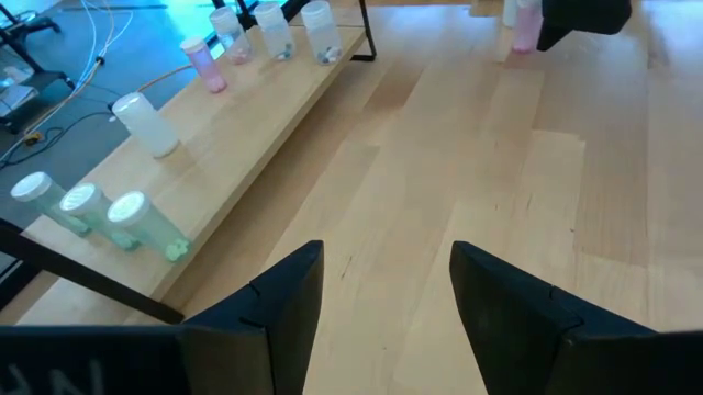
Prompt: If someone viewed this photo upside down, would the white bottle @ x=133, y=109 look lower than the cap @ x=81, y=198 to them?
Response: yes

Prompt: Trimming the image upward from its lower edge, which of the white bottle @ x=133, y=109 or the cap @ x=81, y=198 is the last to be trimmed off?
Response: the white bottle

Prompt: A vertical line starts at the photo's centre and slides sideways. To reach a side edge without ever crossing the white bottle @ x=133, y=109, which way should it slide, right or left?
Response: right

